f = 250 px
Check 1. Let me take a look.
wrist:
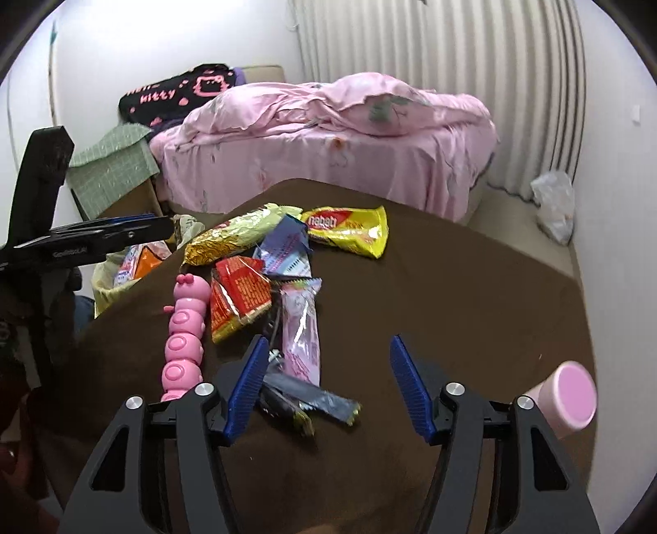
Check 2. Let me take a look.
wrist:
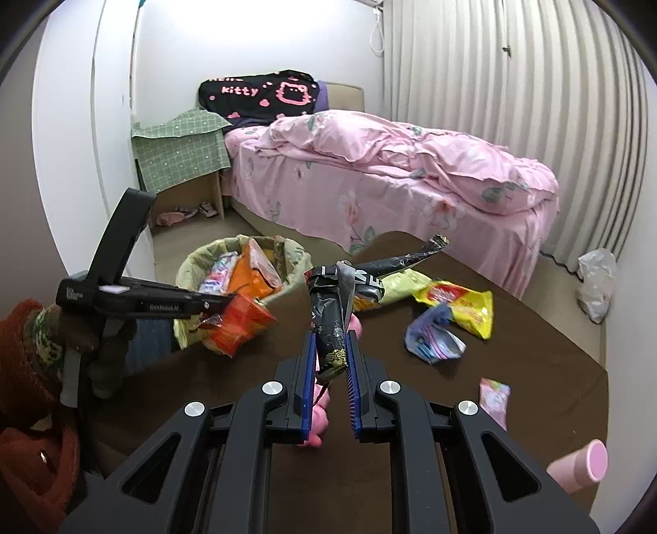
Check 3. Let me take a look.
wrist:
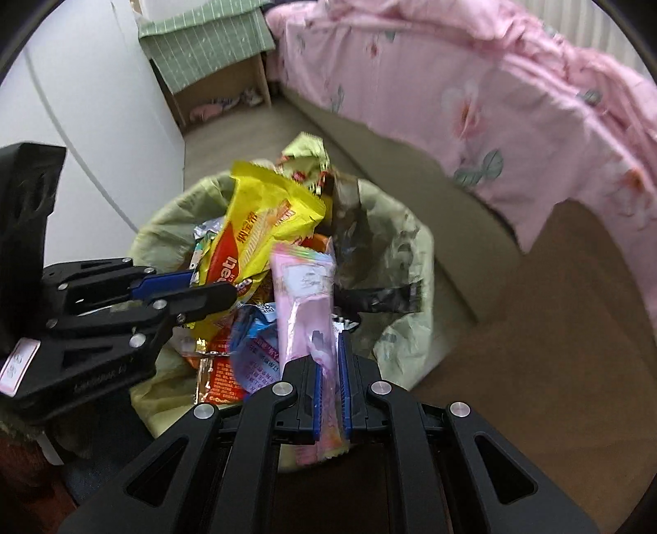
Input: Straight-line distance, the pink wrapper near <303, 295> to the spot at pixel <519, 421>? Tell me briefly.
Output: My estimate is 132 millimeters.
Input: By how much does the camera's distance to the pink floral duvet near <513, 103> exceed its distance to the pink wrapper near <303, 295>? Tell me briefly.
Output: Roughly 97 millimeters.
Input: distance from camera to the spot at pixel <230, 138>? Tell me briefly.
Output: The spot at pixel <230, 138> sits about 1129 millimeters away.
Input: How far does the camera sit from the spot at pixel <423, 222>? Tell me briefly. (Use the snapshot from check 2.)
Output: Somewhere near 554 millimeters.
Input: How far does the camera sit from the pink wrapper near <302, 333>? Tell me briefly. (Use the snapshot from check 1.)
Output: 187 millimeters, roughly.
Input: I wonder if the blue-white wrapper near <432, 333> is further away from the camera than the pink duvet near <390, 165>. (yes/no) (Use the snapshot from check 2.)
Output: no
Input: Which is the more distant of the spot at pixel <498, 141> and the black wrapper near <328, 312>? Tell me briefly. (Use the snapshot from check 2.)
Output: The spot at pixel <498, 141>, it's more distant.
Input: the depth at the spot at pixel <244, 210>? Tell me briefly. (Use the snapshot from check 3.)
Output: Roughly 156 millimeters from the viewpoint.
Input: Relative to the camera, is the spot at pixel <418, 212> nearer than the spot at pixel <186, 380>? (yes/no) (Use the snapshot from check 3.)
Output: no
